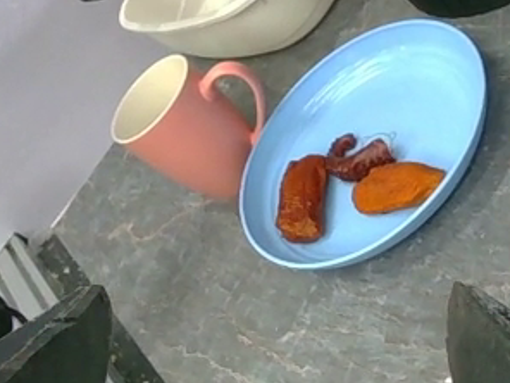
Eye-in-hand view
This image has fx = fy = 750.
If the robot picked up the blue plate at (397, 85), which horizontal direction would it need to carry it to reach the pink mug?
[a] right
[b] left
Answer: b
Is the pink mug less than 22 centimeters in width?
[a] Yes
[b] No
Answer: a
